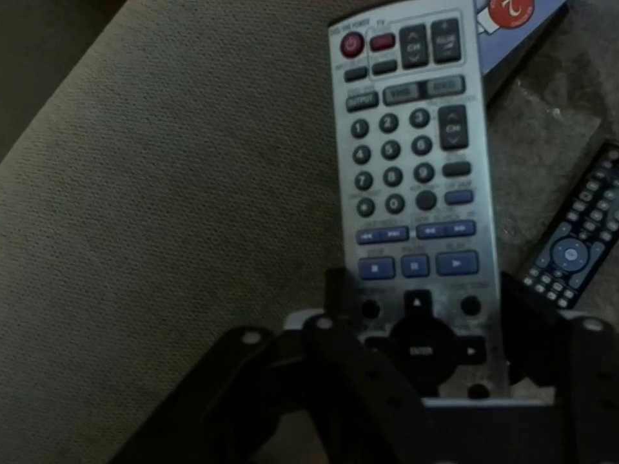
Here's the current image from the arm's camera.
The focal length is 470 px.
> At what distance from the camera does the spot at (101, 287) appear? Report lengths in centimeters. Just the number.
29.6
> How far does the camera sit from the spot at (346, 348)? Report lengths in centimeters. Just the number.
11.0
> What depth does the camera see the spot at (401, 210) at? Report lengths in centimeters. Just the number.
15.3
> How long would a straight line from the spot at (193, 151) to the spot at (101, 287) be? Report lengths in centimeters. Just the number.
10.0
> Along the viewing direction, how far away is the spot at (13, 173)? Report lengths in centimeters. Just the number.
33.1
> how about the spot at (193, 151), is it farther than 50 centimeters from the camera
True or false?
False
